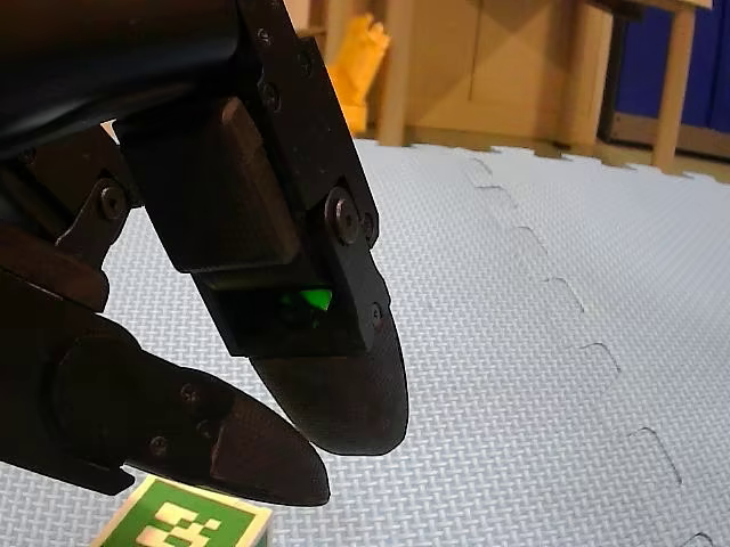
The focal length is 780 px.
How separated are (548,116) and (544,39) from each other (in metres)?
0.27

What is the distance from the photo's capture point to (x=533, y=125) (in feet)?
7.82

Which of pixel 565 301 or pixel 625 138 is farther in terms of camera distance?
pixel 625 138

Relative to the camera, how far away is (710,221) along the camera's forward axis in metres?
0.44

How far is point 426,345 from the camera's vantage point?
296 millimetres

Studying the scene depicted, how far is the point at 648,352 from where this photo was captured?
302 mm

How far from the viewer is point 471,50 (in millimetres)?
2233

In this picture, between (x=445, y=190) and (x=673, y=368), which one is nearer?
(x=673, y=368)

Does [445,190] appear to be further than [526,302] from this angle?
Yes

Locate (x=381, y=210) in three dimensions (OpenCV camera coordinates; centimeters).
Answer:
(3.1, -5.0, 40.4)

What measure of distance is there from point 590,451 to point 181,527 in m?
0.15

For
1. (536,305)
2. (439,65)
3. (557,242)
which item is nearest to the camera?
(536,305)

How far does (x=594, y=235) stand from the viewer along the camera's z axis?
40.1cm

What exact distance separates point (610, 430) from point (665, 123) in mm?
1602

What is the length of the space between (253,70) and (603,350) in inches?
9.60

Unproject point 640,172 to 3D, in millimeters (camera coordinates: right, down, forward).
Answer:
(226, -96, 499)

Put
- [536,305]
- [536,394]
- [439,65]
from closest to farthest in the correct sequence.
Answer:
[536,394] → [536,305] → [439,65]

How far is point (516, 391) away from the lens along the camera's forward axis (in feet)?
0.90

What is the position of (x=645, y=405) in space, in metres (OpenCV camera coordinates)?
(0.123, 0.037, 0.271)

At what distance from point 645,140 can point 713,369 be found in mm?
2447

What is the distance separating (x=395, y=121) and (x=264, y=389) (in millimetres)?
1401

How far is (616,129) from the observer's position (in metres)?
2.43

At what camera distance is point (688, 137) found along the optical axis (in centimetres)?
244.6
